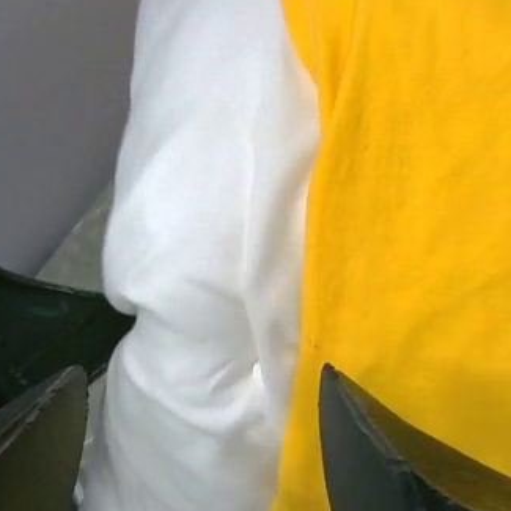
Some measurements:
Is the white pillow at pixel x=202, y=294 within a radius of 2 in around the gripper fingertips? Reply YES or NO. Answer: NO
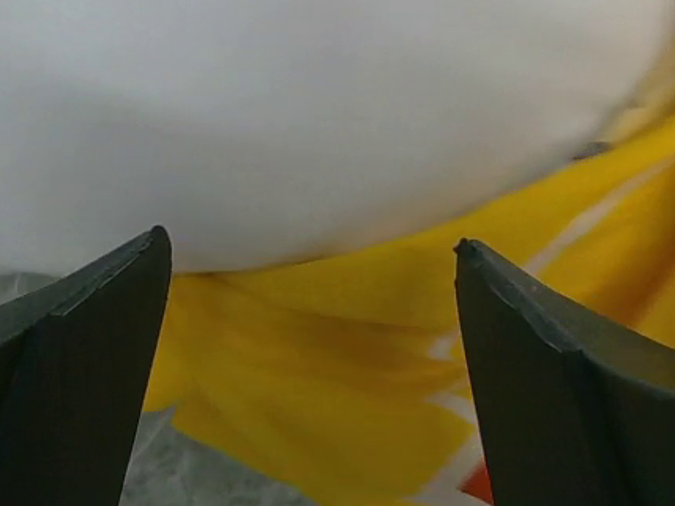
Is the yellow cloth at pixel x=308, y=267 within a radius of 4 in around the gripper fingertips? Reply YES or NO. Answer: YES
